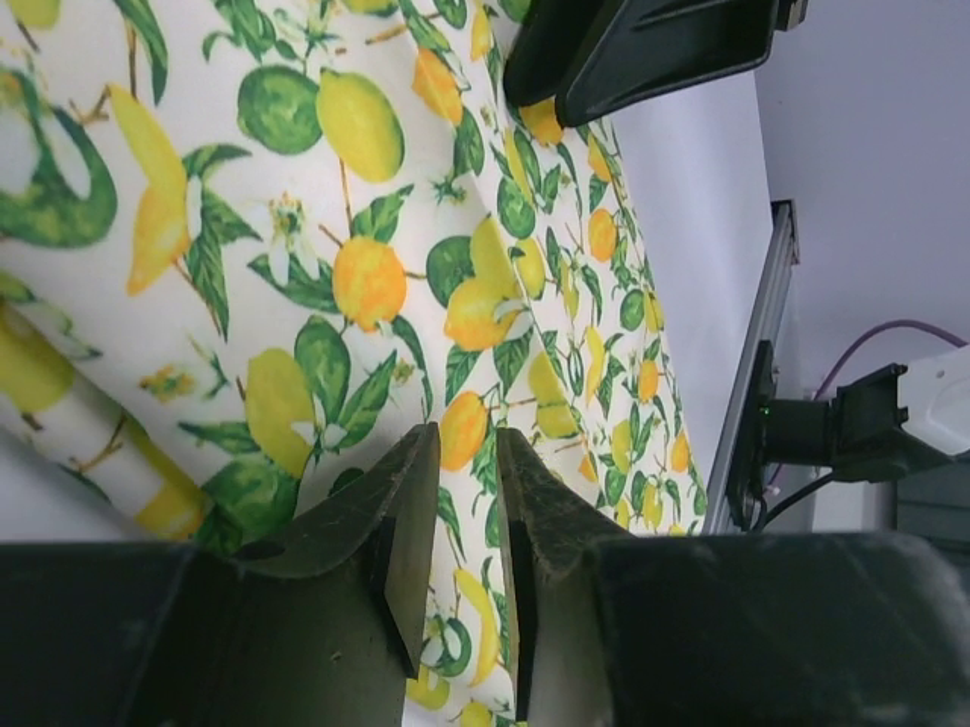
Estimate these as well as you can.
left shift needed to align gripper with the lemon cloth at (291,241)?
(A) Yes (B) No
(A) Yes
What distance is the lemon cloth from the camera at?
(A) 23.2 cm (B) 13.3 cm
(B) 13.3 cm
